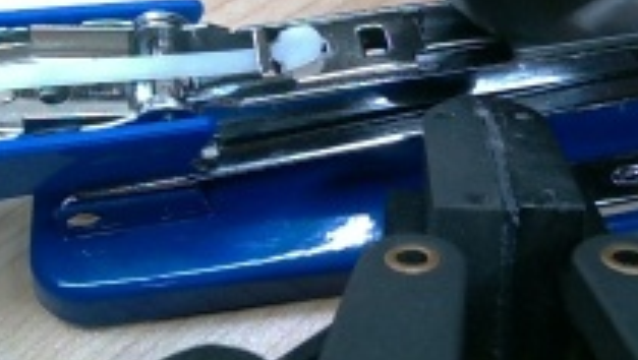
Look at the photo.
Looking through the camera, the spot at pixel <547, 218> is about 6 cm away.
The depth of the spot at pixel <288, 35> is 10 cm.
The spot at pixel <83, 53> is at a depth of 10 cm.
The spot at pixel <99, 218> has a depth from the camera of 11 cm.
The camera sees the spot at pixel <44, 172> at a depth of 10 cm.
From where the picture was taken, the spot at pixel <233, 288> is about 11 cm away.
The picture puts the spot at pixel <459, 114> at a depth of 9 cm.
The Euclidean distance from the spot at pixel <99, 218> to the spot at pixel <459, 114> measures 6 cm.
